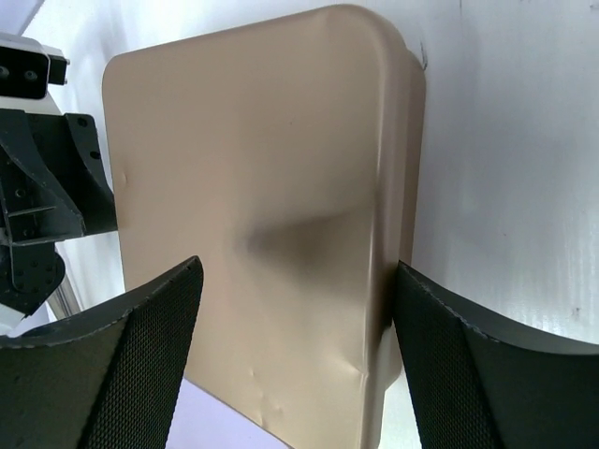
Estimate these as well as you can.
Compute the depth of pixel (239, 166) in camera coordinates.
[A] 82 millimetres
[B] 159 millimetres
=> [B] 159 millimetres
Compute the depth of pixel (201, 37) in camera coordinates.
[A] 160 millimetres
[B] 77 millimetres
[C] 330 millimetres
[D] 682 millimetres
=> [A] 160 millimetres
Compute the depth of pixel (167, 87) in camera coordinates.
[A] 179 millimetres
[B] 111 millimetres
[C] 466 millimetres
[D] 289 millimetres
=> [A] 179 millimetres
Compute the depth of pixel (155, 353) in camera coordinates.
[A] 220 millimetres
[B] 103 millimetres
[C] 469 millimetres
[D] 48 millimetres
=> [B] 103 millimetres
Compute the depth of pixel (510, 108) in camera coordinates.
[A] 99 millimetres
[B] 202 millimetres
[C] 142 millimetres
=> [C] 142 millimetres
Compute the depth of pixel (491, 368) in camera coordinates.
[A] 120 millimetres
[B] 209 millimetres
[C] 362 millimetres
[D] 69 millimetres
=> [D] 69 millimetres
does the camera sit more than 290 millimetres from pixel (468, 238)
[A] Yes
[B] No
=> [B] No
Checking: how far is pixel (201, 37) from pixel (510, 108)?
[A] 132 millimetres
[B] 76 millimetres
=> [A] 132 millimetres
